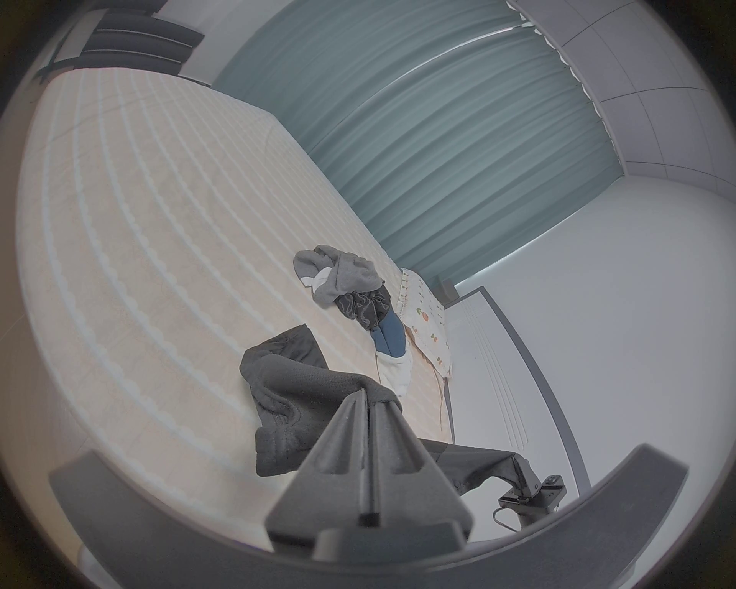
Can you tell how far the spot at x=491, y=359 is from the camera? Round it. 0.85 m
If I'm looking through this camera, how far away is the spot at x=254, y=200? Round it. 0.49 m
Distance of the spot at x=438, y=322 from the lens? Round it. 1.13 m
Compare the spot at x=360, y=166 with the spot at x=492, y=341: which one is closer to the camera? the spot at x=492, y=341
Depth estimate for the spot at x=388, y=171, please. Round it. 1.41 m
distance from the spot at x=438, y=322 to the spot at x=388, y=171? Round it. 1.19 m
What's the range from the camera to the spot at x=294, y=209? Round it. 0.65 m
